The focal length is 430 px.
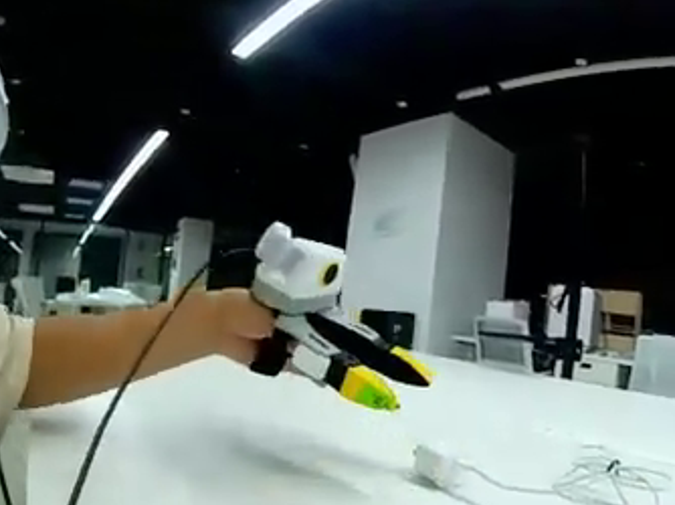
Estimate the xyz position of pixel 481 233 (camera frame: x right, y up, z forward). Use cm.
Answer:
(119.2, 18.2, 343.9)

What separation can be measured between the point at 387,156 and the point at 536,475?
3.42 metres

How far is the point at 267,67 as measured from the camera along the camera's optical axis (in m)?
3.18

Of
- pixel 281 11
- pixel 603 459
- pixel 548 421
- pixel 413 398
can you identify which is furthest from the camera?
pixel 281 11

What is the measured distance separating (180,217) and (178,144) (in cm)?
113.3

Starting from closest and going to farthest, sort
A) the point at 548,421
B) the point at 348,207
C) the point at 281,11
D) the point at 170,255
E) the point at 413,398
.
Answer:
the point at 548,421
the point at 413,398
the point at 281,11
the point at 348,207
the point at 170,255

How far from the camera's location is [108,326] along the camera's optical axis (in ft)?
1.22

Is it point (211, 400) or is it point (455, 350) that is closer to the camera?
point (211, 400)

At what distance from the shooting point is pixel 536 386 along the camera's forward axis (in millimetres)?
899

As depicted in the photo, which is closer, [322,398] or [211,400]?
[211,400]

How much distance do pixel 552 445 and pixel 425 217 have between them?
283.0cm

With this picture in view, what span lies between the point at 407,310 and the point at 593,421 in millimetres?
2613

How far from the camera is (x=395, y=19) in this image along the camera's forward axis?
249.2cm

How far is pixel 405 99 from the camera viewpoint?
3335 millimetres

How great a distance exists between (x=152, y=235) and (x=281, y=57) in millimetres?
3377

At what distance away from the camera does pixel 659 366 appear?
1.19 meters

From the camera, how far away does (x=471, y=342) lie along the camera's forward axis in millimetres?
2994

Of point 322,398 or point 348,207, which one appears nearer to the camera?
point 322,398

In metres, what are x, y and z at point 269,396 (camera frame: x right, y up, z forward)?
(-0.110, -0.218, 0.633)

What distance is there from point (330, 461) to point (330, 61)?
10.235ft

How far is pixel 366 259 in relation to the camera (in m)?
3.54

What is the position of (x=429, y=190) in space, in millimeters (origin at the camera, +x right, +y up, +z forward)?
(685, 483, 3213)

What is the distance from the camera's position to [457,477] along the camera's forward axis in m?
0.32
